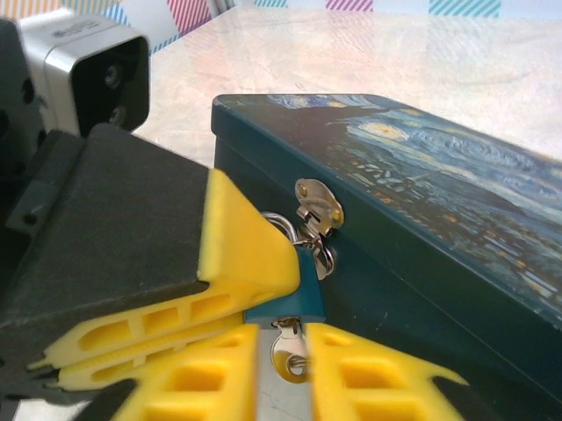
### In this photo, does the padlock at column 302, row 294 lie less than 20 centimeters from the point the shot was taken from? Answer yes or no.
yes

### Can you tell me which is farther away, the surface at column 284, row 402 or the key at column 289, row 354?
surface at column 284, row 402

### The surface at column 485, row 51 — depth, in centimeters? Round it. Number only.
36

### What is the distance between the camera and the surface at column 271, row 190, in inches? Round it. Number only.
5

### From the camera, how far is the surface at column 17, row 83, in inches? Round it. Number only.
3

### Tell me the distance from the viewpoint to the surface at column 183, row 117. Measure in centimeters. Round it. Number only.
41

